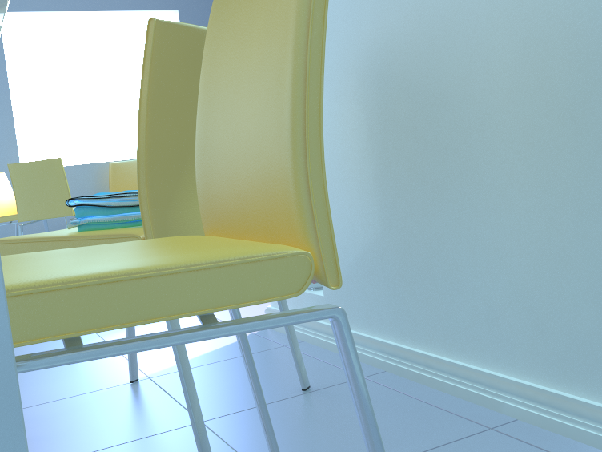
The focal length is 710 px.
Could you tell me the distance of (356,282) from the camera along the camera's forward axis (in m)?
1.59

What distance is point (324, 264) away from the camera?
635 mm

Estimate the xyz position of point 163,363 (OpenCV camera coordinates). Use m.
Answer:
(-0.35, 0.35, 1.80)

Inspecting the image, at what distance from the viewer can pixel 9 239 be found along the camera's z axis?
1267 mm

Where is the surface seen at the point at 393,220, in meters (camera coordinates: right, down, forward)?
(0.18, -0.01, 1.42)

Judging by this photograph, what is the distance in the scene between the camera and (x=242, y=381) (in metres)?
1.55

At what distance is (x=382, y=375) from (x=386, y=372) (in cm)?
2

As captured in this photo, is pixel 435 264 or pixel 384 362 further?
pixel 384 362

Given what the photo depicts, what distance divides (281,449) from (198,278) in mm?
648

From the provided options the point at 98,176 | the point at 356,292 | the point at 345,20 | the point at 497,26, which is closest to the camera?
the point at 497,26

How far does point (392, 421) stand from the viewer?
1.21 metres

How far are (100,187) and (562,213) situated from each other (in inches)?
211

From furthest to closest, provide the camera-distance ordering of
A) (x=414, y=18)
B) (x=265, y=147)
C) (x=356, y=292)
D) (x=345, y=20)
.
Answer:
(x=356, y=292) > (x=345, y=20) > (x=414, y=18) > (x=265, y=147)

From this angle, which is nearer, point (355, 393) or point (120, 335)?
point (355, 393)

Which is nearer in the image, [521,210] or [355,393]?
[355,393]

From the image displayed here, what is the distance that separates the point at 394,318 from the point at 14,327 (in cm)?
103

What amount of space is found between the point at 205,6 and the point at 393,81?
17.7ft

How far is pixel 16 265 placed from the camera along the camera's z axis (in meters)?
0.73

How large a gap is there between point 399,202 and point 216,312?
1163 millimetres

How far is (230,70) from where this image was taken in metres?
0.85

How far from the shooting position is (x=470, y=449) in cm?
106

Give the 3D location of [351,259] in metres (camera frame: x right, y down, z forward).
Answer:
(0.11, 0.07, 1.59)

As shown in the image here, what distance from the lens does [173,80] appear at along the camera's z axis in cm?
113
